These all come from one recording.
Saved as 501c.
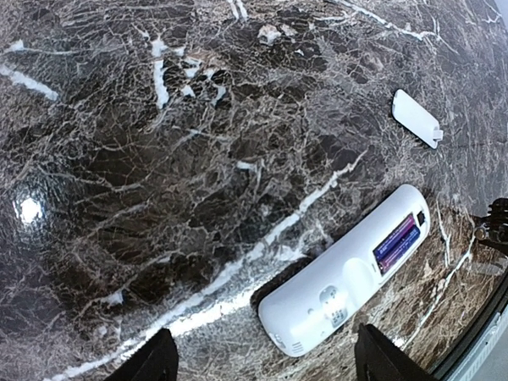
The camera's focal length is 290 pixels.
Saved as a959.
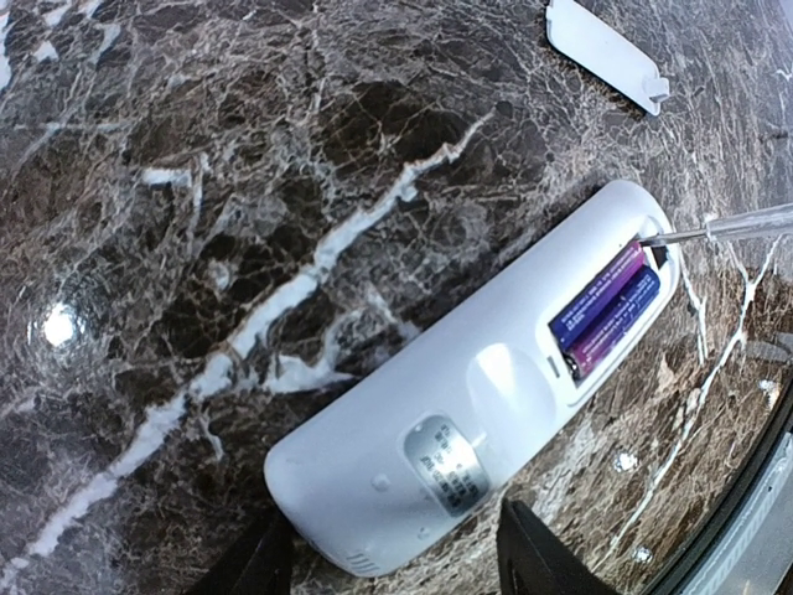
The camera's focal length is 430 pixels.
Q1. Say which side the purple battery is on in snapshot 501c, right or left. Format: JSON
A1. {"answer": "right"}

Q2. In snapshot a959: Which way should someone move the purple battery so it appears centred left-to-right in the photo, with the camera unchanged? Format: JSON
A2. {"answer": "left"}

